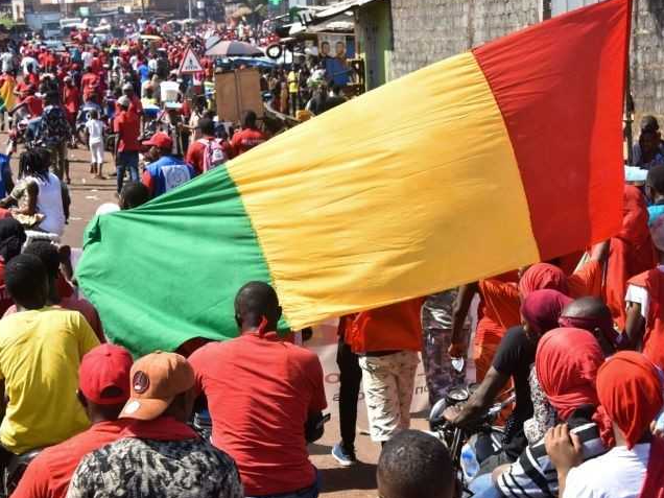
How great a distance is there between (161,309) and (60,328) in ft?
3.12

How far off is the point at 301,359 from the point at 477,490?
0.84m

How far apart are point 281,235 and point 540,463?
2.03 meters

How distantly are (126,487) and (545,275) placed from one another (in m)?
2.86

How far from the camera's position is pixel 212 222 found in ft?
21.4

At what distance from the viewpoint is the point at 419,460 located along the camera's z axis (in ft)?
12.1

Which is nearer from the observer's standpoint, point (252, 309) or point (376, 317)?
point (252, 309)

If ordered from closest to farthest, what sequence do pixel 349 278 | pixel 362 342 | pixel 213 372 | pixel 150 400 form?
pixel 150 400 < pixel 213 372 < pixel 349 278 < pixel 362 342

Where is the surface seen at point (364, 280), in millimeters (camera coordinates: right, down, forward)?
(151, 144, 6107)

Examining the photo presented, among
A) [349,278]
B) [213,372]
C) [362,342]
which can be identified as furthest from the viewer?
[362,342]

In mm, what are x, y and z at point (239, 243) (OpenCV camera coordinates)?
(-443, -25, 6394)

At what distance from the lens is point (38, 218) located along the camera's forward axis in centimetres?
915

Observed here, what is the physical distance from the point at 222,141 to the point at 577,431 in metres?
10.5

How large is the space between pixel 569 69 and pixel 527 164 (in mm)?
519

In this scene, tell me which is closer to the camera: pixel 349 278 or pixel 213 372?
pixel 213 372

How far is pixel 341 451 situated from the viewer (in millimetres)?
7899

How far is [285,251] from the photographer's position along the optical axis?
6.30 meters

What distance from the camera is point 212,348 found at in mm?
5225

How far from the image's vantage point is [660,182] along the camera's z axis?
767cm

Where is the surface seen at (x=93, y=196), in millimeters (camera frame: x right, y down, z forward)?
(-3671, -803, 20556)

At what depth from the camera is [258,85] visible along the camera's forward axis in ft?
71.3

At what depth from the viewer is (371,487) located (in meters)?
7.55
